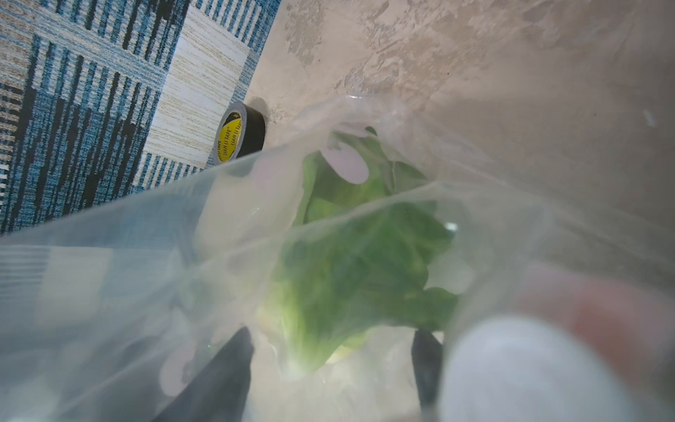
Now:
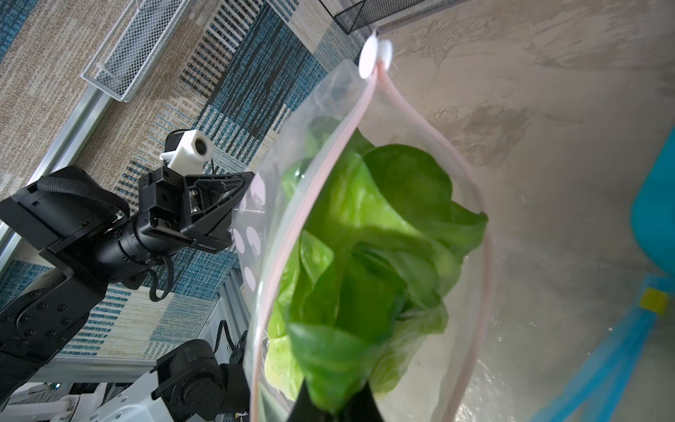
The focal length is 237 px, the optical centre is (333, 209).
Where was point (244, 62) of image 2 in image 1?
out of view
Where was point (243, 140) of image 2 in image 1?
[148, 25]
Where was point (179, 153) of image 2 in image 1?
out of view
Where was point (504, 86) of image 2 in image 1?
out of view
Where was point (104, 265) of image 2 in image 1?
moved
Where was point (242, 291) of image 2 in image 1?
[194, 242]
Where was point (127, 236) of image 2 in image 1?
moved
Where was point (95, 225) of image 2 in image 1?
moved
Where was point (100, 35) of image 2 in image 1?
out of view
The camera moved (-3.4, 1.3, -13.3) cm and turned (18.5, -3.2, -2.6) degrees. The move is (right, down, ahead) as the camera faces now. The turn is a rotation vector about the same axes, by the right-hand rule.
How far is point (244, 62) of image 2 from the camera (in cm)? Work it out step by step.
Match in image 1: out of view, so can't triangulate
Depth by eye ≈ 54.4 cm
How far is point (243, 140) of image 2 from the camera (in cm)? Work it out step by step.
Match in image 1: (148, 25)
Lens distortion: small, but non-square pixels can throw off triangulation
Depth by eye ≈ 59.0 cm
